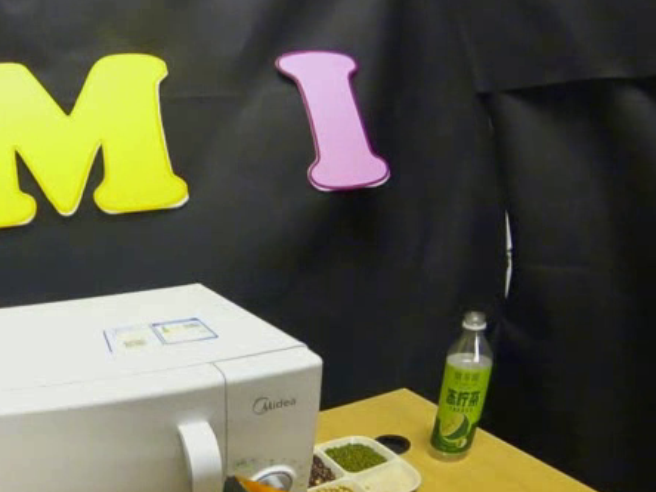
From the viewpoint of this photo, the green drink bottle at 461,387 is 52cm away.
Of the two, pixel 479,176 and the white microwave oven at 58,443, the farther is pixel 479,176.
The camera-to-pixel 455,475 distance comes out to 50cm.
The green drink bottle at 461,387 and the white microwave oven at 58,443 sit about 44cm from each other.
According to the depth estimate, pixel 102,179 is 61cm from the camera.
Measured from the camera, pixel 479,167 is 98cm away.
